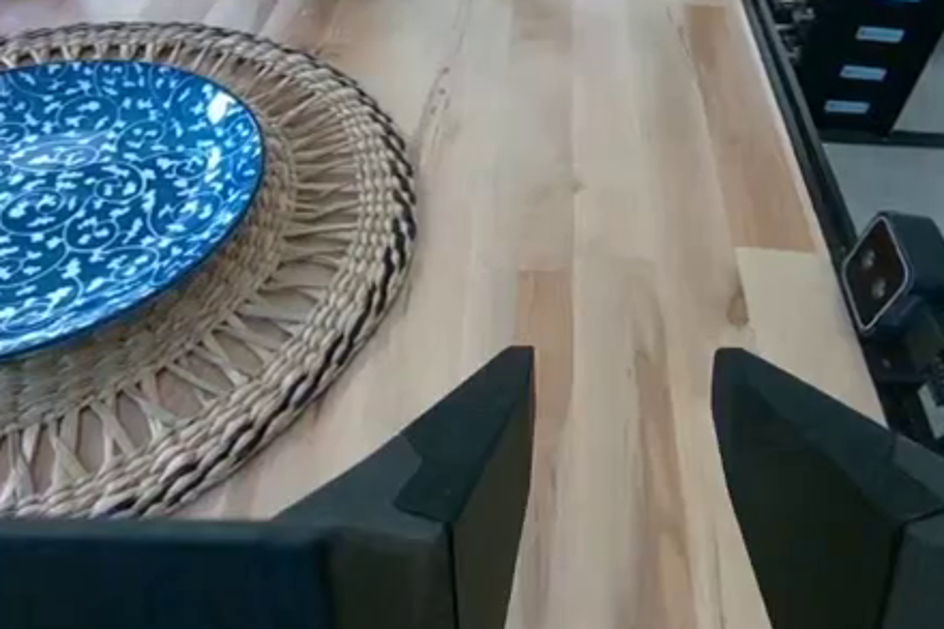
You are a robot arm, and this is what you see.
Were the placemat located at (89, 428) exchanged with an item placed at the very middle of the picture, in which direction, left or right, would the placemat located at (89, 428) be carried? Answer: right
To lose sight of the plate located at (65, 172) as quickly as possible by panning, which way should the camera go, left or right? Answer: right
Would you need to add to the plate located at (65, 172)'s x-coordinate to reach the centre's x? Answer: yes
